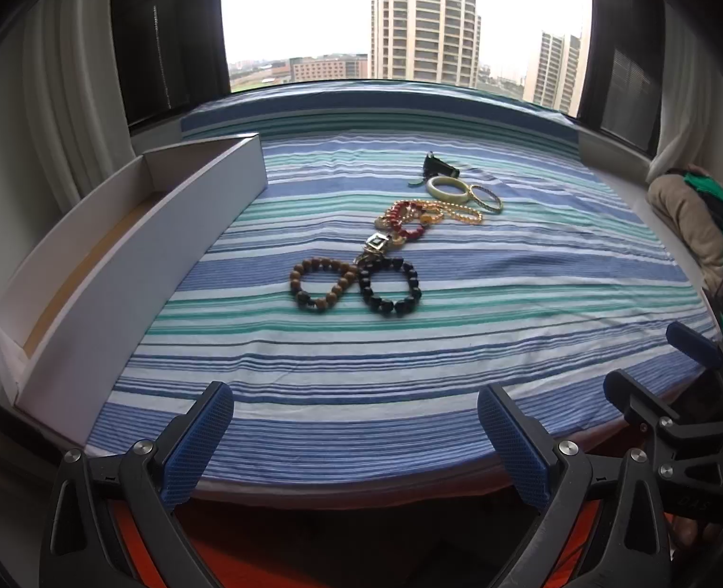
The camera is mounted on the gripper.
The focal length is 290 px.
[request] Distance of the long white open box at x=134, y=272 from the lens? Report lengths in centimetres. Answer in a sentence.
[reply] The estimated depth of the long white open box at x=134, y=272 from the camera is 23.1 cm.
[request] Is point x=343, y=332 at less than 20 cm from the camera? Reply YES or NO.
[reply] NO.
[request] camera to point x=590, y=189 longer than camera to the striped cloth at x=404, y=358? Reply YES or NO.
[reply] YES.
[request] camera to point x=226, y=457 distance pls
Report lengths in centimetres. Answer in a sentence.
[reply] Point x=226, y=457 appears at a camera distance of 17.8 cm.
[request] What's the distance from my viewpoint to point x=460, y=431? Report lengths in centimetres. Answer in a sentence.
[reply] From the lens, point x=460, y=431 is about 19.6 cm away.
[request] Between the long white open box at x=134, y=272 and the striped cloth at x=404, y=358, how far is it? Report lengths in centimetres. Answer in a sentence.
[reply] The direct distance between the striped cloth at x=404, y=358 and the long white open box at x=134, y=272 works out to 27.8 cm.
